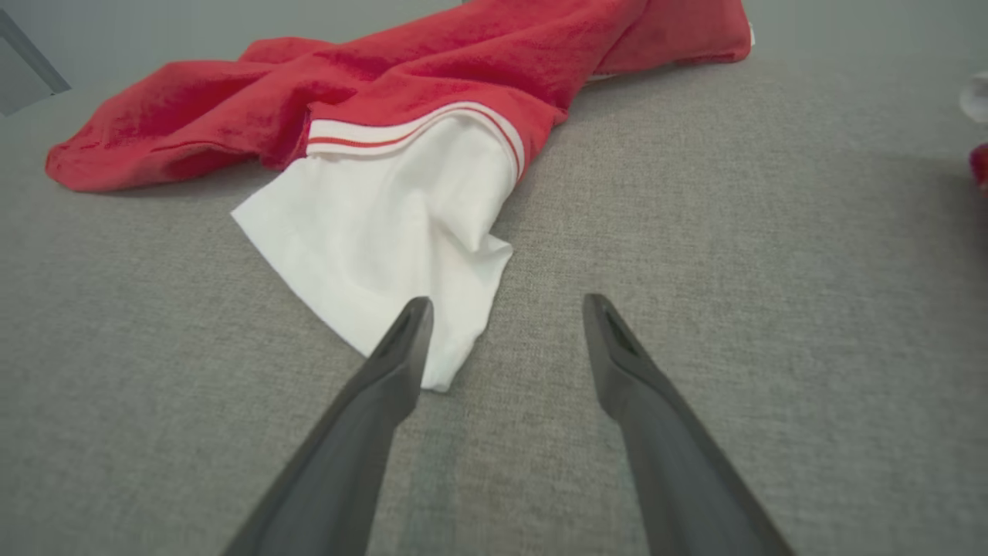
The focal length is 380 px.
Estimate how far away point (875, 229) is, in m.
0.140
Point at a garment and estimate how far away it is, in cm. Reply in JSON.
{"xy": [406, 116], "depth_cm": 17.6}
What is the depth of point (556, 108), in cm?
19.3
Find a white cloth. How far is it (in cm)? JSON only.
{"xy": [368, 222], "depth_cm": 15.2}
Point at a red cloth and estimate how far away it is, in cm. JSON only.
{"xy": [505, 55], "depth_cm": 17.8}
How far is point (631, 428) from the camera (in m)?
0.076
